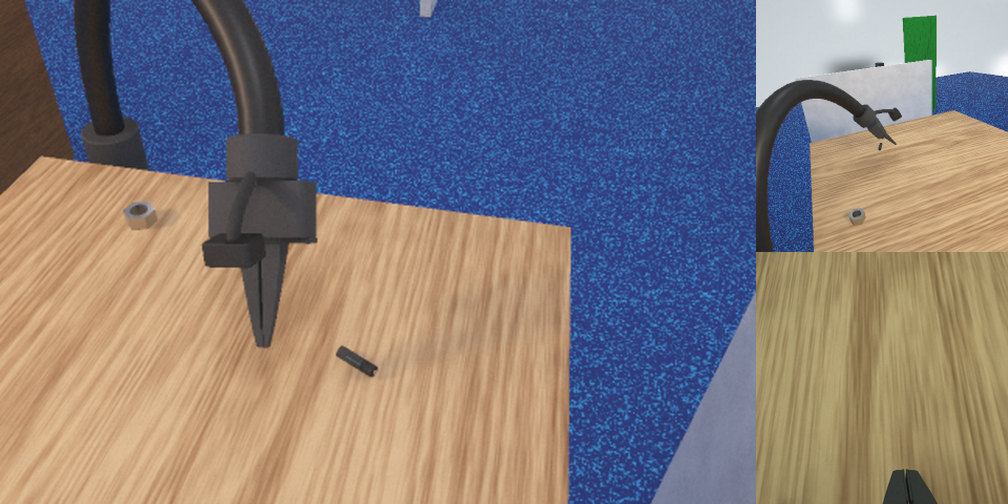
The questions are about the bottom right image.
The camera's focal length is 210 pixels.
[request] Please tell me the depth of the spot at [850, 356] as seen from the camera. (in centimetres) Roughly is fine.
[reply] That's 21 centimetres.
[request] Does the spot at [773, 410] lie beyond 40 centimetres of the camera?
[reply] No
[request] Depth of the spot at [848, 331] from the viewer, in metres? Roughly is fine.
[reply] I'd say 0.22 metres.
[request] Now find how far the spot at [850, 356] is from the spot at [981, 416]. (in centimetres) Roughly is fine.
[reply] Straight line: 13 centimetres.
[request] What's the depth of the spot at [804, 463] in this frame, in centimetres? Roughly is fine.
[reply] Roughly 18 centimetres.
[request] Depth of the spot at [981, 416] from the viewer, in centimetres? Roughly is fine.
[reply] Close to 16 centimetres.
